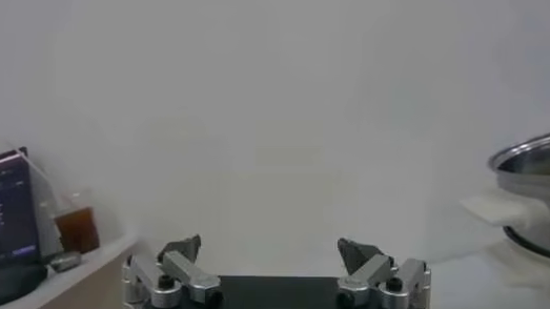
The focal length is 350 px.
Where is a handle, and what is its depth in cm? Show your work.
Position in the image: (502, 207)
Endpoints: (466, 199), (549, 221)
Apparent size = sqrt((549 - 466)^2 + (221 - 199)^2) = 86 px
Physical size ≈ 7.6 cm
Distance from the camera = focal length * physical size / apparent size = 350 * 7.6 / 86 = 30.9 cm
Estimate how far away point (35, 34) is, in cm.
71.3
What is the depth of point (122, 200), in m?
0.72
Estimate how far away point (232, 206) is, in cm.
68.5
